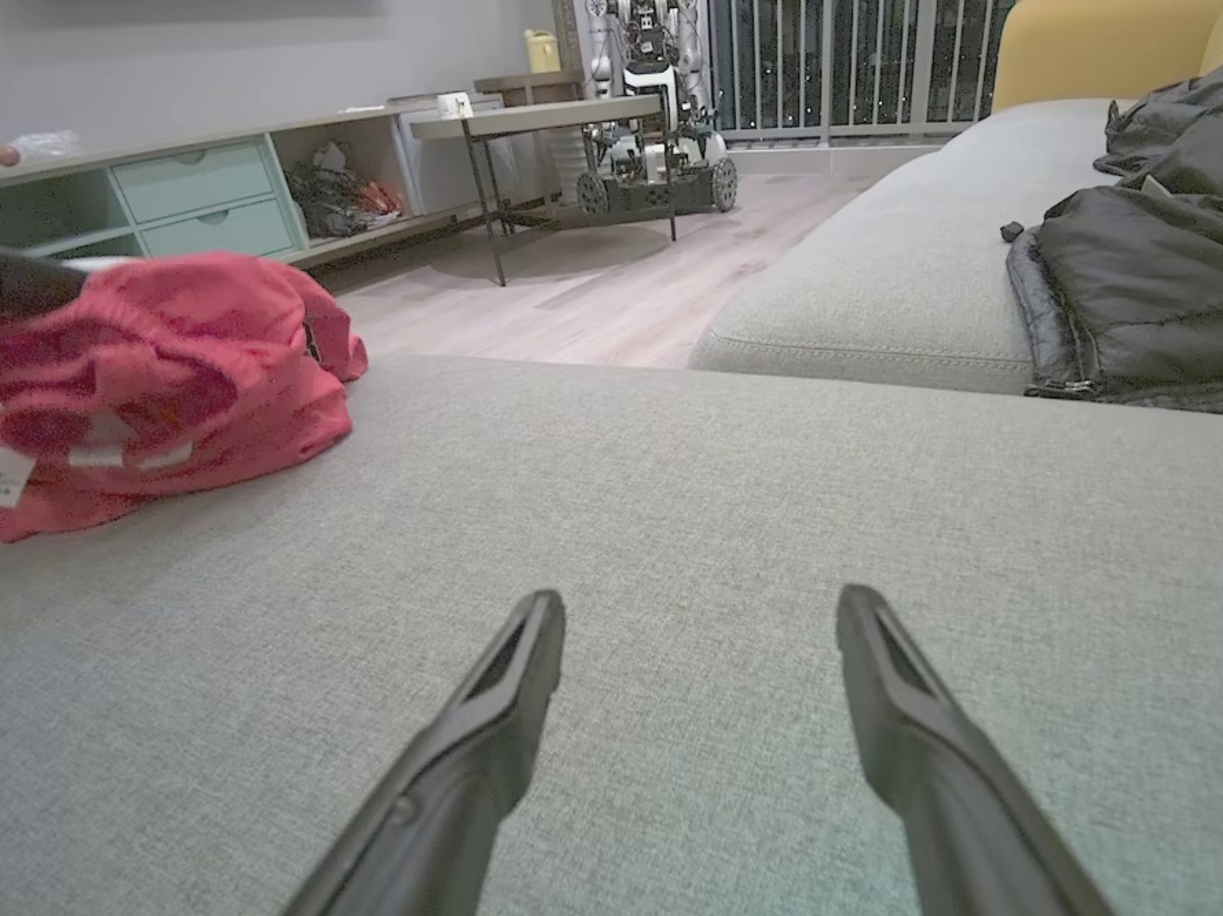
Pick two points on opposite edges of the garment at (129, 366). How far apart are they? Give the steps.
Physical size ≈ 10.1 cm
Opposite edges: (101, 272), (167, 492)
Size in the image = √((167 − 101)² + (492 − 272)²) = 230 px
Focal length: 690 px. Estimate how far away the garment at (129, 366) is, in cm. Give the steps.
Distance from the camera = focal length × physical size ÷ size in the image = 690 × 10.1 ÷ 230 = 30.3 cm
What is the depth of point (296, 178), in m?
2.213
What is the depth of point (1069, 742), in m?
0.161
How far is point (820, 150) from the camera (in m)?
3.407
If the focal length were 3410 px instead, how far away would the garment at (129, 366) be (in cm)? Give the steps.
Distance from the camera = focal length × physical size ÷ size in the image = 3410 × 10.1 ÷ 230 = 149.7 cm
